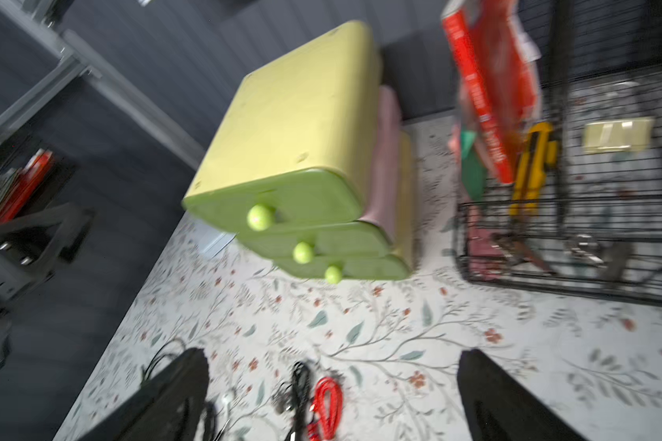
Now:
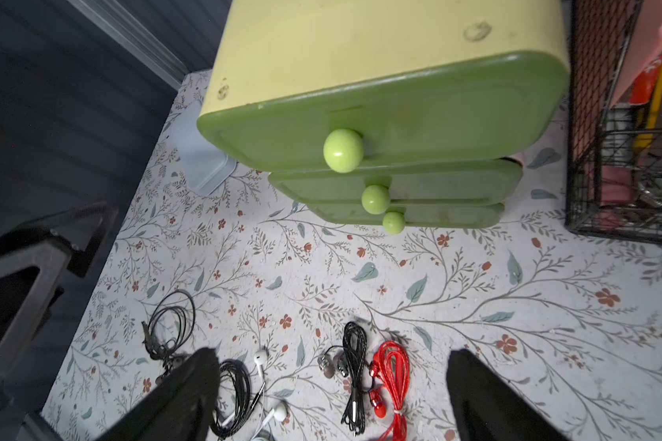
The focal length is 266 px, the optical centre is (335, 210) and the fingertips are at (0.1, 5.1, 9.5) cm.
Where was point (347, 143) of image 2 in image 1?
[262, 212]
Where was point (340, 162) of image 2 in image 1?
[259, 224]
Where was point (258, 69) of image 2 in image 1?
[217, 172]
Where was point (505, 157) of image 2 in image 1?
[356, 220]
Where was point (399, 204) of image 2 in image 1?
[327, 258]
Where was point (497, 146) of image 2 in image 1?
[343, 213]
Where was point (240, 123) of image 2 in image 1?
[206, 202]
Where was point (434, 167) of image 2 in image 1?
[325, 228]
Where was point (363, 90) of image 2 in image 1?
[256, 184]
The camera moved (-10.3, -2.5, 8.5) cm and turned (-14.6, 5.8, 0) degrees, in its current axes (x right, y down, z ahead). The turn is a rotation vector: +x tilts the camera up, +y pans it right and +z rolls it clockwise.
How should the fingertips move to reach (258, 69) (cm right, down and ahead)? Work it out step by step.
In image 1: (217, 172)
Lens distortion: small
Corrected for the turn = (217, 172) rotated by (14.6, -5.8, 0) degrees = (172, 94)
Shift in x = 172 - 258 = -86 px
Pixels from centre = 172 - 335 = -163 px
Depth = (focal length · move right - pixels from centre · move ahead) / shift = (266 · (-10.3) - (-163) · 8.5) / (-86) = (-2739.8 - (-1385.5)) / (-86) = -1354.3 / (-86) = 15.7 cm
Right of the camera ≈ -4.5 cm
Down from the camera ≈ -7.8 cm
Offset = (right, down, depth) - fingertips = (-4.5, -7.8, 15.7) - (0.1, 5.1, 9.5) = (-4.6, -12.9, 6.2) cm
Is that point where the fingertips would close? no
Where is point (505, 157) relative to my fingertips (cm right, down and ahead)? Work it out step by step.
In image 1: (356, 220)
Lens distortion: small
Corrected for the turn = (356, 220) rotated by (14.6, -5.8, 0) degrees = (329, 151)
Shift in x = 329 - 505 = -176 px
Pixels from centre = 329 - 335 = -6 px
Depth = (focal length · move right - pixels from centre · move ahead) / shift = (266 · (-10.3) - (-6) · 8.5) / (-176) = (-2739.8 - (-51)) / (-176) = -2688.8 / (-176) = 15.3 cm
Right of the camera ≈ 9.8 cm
Down from the camera ≈ -2.9 cm
Offset = (right, down, depth) - fingertips = (9.8, -2.9, 15.3) - (0.1, 5.1, 9.5) = (9.7, -8.0, 5.8) cm
Is that point where the fingertips would close? no
